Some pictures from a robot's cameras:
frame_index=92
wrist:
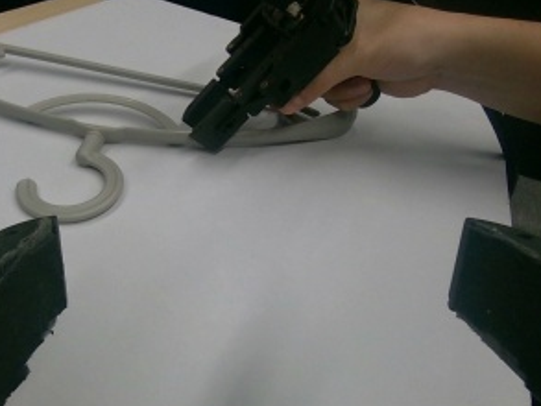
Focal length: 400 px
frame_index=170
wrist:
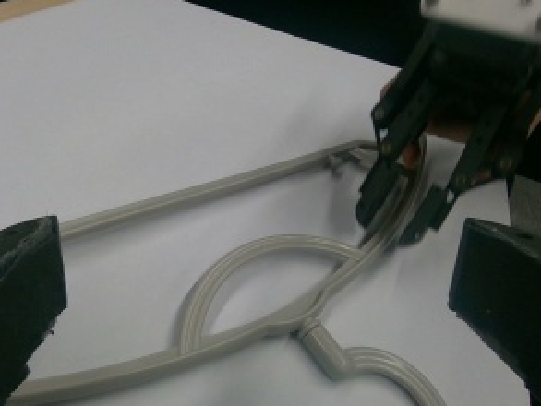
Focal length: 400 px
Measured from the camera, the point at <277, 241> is 25.0 cm away.
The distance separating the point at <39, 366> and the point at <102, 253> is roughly 6.7 cm.
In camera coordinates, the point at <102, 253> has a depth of 21.4 cm.
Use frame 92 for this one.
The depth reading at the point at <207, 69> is 41.9 cm.
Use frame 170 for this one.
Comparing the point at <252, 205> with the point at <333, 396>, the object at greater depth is the point at <252, 205>.
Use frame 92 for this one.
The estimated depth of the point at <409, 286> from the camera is 25.3 cm.
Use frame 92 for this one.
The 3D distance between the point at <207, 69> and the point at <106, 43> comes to 11.7 cm.
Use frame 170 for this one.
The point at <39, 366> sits 16.3 cm from the camera.
